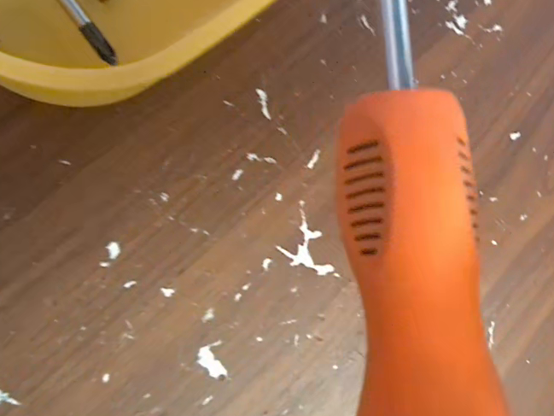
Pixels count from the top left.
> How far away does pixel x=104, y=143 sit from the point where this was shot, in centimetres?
25.1 centimetres.
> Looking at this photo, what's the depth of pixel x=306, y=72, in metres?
0.276 metres.
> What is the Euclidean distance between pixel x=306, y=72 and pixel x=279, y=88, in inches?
0.6 inches.
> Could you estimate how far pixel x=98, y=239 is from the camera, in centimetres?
24.7 centimetres.
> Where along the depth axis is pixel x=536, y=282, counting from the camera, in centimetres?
30.2 centimetres.
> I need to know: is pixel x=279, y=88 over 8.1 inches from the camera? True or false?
True.
